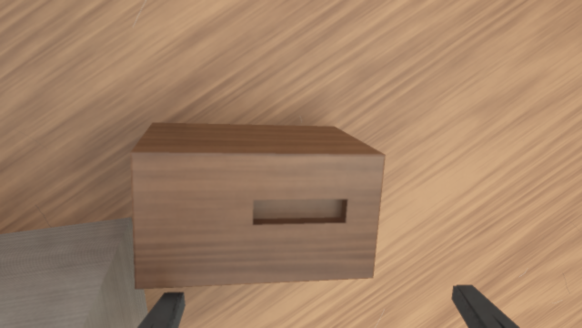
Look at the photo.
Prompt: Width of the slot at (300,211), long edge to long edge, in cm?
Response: 0.7

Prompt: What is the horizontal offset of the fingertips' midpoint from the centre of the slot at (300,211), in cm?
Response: 2.4

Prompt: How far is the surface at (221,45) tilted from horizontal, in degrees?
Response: 0

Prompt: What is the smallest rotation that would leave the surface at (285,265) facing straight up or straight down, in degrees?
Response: 0

